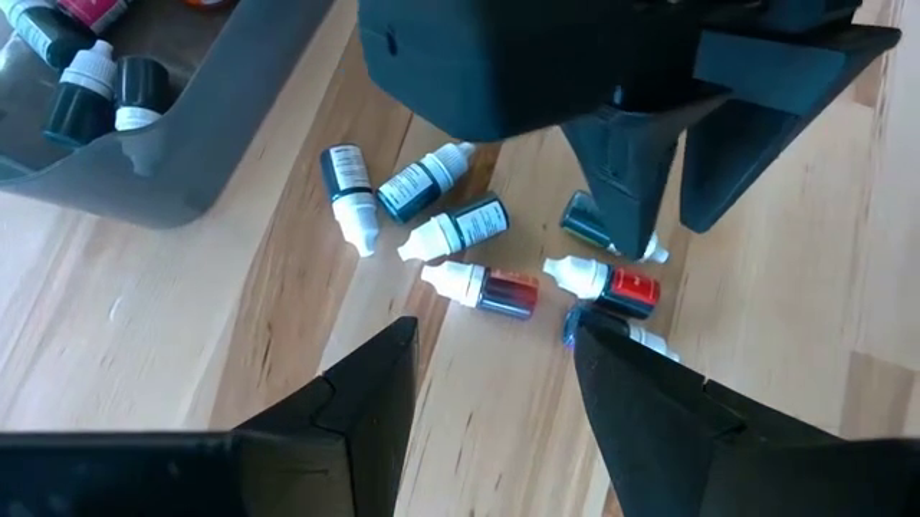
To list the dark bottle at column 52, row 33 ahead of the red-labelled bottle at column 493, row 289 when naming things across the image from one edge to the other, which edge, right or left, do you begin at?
Left
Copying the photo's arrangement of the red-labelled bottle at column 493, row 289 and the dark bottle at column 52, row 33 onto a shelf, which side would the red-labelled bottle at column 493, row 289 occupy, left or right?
Right
